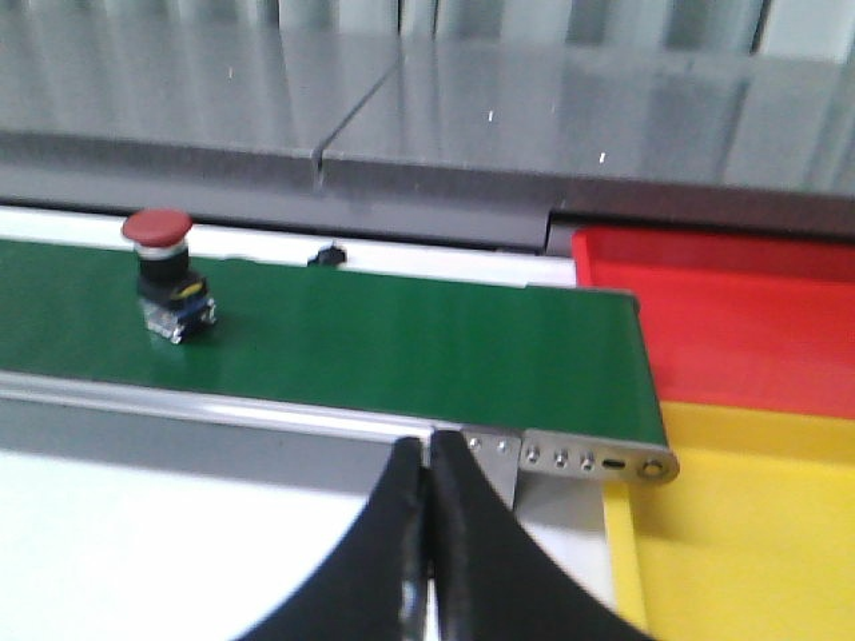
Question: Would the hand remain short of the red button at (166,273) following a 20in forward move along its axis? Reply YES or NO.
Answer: NO

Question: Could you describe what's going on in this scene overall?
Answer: A dark gripper reaches in from the bottom over a white surface, facing a long green panel with a metal front edge. A small black object with a rounded red top stands toward the left of the panel, while red and yellow containers sit on the right. Large grey panels run across the background.

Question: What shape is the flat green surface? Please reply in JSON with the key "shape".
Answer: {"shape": "rectangle"}

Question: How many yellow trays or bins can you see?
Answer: There is one yellow tray or bin.

